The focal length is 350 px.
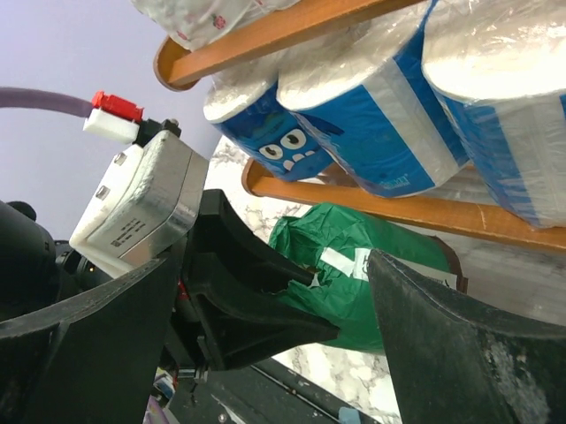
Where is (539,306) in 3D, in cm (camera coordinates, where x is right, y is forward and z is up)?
(21.7, 29.4, -8.0)

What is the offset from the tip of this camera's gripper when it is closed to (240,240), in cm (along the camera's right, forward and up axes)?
(-2.1, 5.6, 0.4)

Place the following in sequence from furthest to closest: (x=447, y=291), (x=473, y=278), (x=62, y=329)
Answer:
(x=473, y=278) → (x=447, y=291) → (x=62, y=329)

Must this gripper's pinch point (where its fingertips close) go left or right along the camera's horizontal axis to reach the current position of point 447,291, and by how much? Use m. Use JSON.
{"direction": "right", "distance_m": 0.051}

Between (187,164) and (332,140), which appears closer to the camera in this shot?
(187,164)

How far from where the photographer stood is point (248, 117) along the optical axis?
0.271 meters

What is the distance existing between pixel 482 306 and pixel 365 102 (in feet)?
0.419

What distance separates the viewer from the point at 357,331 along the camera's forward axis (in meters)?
0.224

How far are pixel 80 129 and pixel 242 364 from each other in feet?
2.377

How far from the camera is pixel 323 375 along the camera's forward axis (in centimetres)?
40.4

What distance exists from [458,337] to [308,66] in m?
0.184

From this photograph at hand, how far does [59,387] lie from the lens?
2.86 inches

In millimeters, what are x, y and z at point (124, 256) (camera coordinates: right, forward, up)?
(-63, 134, -17)

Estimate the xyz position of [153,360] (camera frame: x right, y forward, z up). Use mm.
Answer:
(-46, 121, -52)

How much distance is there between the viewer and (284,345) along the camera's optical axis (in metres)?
0.231

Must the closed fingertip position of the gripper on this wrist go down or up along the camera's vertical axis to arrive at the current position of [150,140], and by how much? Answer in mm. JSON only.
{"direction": "up", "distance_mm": 51}

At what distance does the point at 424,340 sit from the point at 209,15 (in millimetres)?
242

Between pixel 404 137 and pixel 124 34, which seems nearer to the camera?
pixel 404 137

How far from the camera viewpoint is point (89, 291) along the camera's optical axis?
100mm

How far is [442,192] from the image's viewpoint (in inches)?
9.41

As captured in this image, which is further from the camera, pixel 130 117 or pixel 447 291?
pixel 130 117

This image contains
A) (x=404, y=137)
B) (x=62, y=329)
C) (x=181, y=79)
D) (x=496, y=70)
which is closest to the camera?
(x=62, y=329)

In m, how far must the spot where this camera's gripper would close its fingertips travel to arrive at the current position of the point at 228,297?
0.041

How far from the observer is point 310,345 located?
434 millimetres

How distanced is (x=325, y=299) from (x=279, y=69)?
0.543 ft

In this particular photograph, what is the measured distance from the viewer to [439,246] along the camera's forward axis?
27.0 cm

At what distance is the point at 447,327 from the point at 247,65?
254 mm
